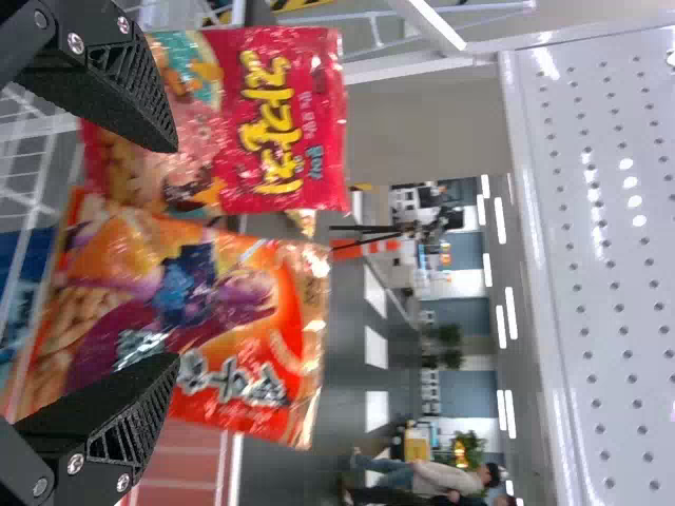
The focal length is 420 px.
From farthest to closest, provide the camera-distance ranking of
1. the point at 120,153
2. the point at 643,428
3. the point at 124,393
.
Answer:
the point at 120,153 → the point at 643,428 → the point at 124,393

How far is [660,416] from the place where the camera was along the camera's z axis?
26.7 centimetres

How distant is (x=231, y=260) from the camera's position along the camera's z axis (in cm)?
33.8

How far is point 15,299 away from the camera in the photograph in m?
0.339

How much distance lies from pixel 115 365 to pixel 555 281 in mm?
327

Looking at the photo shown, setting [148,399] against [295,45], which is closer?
[148,399]

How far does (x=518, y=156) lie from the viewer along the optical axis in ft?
1.129

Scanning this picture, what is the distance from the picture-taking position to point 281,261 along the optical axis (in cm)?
35.4

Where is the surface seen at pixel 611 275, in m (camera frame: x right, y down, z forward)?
(0.195, 0.018, 0.298)

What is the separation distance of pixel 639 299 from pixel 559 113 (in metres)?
0.162

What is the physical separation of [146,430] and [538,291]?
0.274m

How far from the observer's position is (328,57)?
0.377 metres

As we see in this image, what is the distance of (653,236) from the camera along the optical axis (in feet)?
0.982

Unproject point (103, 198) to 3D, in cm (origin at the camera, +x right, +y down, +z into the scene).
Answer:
(-19.6, -4.3, 34.0)

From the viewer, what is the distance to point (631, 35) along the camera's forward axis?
350 mm

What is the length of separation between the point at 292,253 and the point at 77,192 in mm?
182

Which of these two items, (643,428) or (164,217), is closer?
(643,428)

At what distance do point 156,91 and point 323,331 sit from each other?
0.840 ft

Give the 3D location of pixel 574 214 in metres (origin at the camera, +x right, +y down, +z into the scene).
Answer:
(0.178, -0.028, 0.318)

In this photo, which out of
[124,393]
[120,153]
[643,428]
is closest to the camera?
[124,393]

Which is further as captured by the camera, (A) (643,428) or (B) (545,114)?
(B) (545,114)

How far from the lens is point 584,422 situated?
27.6 cm

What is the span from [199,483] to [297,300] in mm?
164
